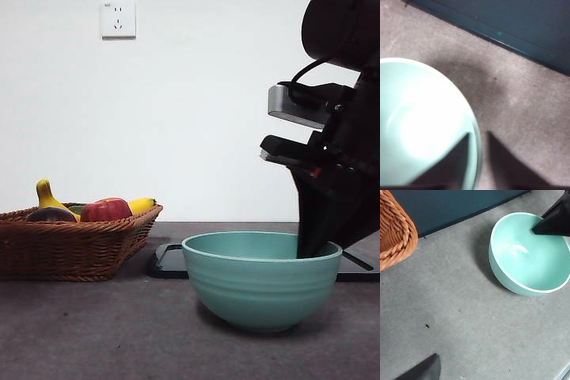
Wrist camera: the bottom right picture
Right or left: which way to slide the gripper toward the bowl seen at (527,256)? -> Right
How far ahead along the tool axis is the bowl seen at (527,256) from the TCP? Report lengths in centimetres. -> 29.3 centimetres
